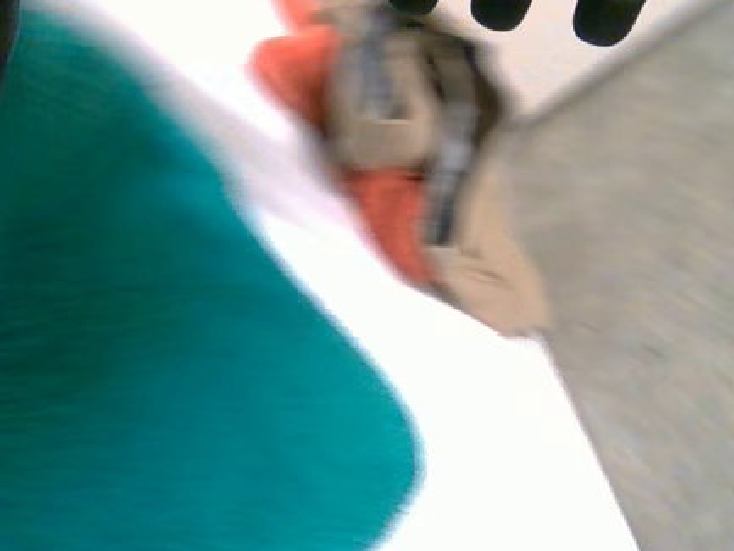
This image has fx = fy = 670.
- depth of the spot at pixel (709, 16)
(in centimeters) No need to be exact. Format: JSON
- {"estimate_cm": 84}
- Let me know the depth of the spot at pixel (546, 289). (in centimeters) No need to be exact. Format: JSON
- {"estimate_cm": 83}
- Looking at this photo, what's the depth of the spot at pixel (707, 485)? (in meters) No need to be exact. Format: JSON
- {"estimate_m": 0.66}
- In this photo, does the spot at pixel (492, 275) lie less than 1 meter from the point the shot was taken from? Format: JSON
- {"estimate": true}
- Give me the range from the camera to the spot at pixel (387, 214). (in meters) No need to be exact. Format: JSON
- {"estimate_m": 0.48}
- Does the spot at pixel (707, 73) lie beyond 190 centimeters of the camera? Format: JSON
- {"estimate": false}
